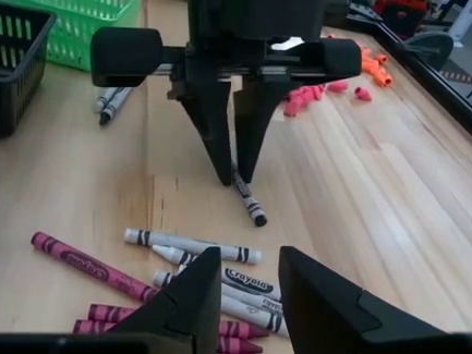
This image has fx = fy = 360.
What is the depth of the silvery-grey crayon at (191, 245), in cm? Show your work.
Real size: about 8.2 cm
Edges: (124, 234), (261, 257)
Apparent size = sqrt((261 - 124)^2 + (257 - 234)^2) = 139 px
Depth = focal length * real size / apparent size = 360 * 8.2 / 139 = 21.2 cm
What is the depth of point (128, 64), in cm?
20.5
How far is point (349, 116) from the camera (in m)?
0.385
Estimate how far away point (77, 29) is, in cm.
29.3
